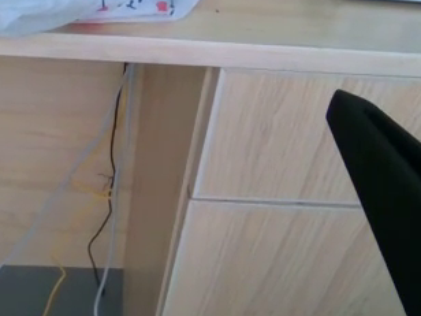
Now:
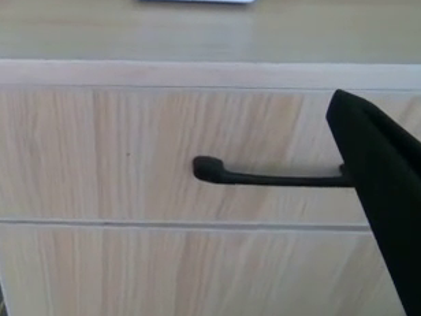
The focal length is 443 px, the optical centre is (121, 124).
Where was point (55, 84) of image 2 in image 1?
[319, 70]
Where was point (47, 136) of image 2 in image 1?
[286, 118]
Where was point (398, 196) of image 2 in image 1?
on the gripper
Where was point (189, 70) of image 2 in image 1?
out of view
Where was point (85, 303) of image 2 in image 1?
[245, 279]
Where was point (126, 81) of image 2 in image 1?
[384, 70]
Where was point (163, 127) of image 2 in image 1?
[394, 114]
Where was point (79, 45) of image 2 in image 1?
[333, 36]
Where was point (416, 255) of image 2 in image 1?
on the gripper
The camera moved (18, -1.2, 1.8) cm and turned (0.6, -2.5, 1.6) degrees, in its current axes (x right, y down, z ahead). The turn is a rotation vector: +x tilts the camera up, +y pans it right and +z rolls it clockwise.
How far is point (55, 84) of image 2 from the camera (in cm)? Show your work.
In image 1: (319, 70)
Lens distortion: small
Without the rotation = (319, 70) rotated by (-0.6, 2.5, -1.6) degrees = (341, 68)
Parallax in x = 341 - 55 = 286 px
Pixels from centre = 341 - 121 = 220 px
Depth = (focal length * move right - pixels from centre * move ahead) / parallax = (443 * 18 - 220 * 1.8) / 286 = (7974 - 396) / 286 = 7578 / 286 = 26.5 cm
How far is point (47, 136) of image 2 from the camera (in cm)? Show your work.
In image 1: (286, 118)
Lens distortion: small
Without the rotation = (286, 118) rotated by (-0.6, 2.5, -1.6) degrees = (308, 118)
Parallax in x = 308 - 47 = 261 px
Pixels from centre = 308 - 121 = 187 px
Depth = (focal length * move right - pixels from centre * move ahead) / parallax = (443 * 18 - 187 * 1.8) / 261 = (7974 - 336.6) / 261 = 7637.4 / 261 = 29.3 cm
